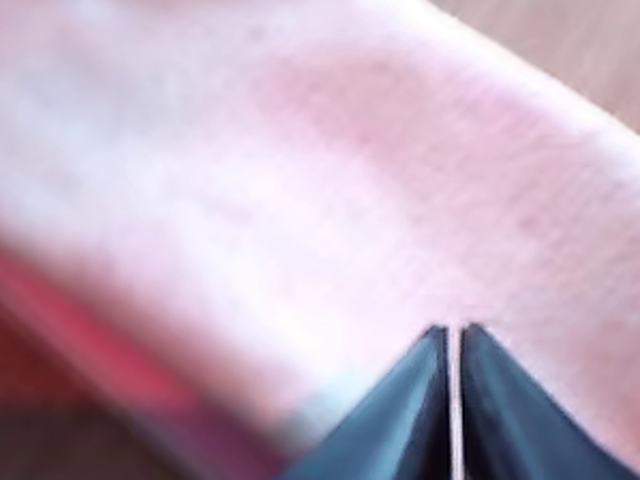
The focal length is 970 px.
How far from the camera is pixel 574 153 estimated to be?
224 millimetres

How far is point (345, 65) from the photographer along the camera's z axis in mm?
238

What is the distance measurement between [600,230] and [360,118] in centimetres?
6.2

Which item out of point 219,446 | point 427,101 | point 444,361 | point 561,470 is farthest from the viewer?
point 427,101

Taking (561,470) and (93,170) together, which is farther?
(93,170)

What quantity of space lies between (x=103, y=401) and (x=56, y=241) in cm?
3.4

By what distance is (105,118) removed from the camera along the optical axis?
0.225m

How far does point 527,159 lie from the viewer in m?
0.226

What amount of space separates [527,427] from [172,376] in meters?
0.115

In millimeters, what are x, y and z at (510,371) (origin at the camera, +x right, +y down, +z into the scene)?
(22, 16, 115)

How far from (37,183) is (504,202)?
103 mm

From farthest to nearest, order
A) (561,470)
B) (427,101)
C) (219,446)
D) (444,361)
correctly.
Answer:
(427,101) → (219,446) → (444,361) → (561,470)

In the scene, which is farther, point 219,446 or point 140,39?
point 140,39

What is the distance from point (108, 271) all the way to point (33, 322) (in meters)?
0.020

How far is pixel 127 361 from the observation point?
207 mm

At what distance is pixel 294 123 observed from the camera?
0.745 ft

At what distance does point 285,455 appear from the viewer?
19.5cm

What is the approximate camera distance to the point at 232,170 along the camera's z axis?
0.221 m

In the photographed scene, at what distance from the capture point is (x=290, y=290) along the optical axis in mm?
209

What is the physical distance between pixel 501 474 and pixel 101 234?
0.135m

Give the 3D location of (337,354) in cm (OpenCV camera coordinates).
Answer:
(0.4, 2.3, 20.4)

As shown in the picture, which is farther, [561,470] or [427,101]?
[427,101]

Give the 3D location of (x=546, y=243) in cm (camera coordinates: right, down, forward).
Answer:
(5.1, 0.1, 21.6)
